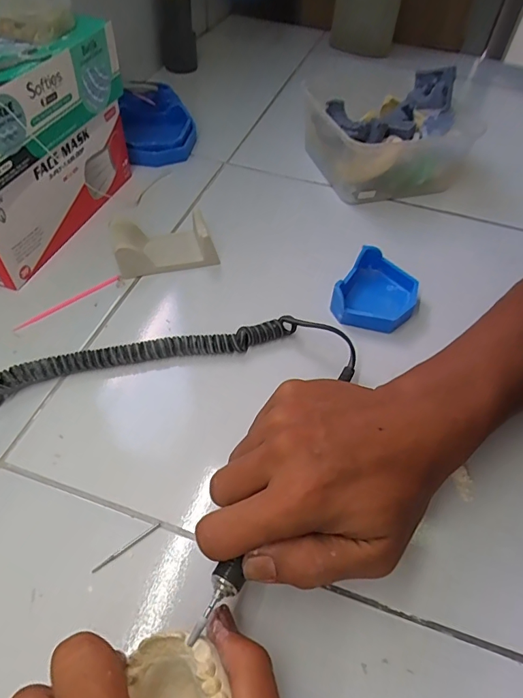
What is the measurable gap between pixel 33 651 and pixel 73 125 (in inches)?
14.89

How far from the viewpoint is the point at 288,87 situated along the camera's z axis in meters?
0.474

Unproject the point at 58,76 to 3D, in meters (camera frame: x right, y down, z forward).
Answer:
(-0.155, -0.208, 0.340)

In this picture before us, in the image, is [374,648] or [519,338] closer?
[374,648]

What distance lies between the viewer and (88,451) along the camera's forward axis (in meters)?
0.300

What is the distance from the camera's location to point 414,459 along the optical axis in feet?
0.768

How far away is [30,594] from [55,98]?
0.345 meters

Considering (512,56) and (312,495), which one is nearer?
(312,495)

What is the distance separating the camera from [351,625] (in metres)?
0.247

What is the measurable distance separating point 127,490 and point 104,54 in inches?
13.97

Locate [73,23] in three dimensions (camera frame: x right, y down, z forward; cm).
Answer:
(-15.5, -26.7, 36.6)

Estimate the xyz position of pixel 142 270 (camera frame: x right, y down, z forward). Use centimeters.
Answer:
(-10.7, -7.0, 40.1)

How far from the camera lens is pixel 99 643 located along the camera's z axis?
0.603 feet

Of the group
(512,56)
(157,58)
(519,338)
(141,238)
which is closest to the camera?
(519,338)

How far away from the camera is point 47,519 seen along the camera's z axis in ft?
0.893

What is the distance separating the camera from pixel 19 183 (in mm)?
345

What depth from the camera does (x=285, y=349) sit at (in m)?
0.362

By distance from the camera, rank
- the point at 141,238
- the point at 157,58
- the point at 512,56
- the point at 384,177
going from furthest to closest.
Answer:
1. the point at 512,56
2. the point at 157,58
3. the point at 384,177
4. the point at 141,238

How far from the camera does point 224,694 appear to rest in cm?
19.3

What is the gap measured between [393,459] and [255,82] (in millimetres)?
708

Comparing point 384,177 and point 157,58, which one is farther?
point 157,58

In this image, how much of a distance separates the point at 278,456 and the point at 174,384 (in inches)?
5.41

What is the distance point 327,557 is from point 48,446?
0.200m
